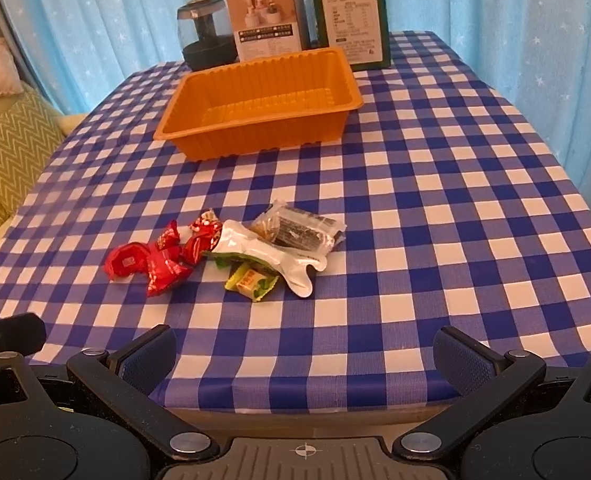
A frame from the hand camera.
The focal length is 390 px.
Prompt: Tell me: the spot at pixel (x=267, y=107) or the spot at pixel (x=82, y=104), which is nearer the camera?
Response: The nearer one is the spot at pixel (x=267, y=107).

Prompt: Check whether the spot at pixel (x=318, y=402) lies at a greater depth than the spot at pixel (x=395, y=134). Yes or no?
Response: No.

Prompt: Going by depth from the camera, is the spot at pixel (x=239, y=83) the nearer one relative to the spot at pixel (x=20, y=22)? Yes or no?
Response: Yes.

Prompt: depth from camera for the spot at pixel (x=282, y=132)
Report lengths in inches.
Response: I'd say 20 in.

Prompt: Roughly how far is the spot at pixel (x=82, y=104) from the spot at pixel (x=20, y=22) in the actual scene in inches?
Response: Straight line: 19 in.

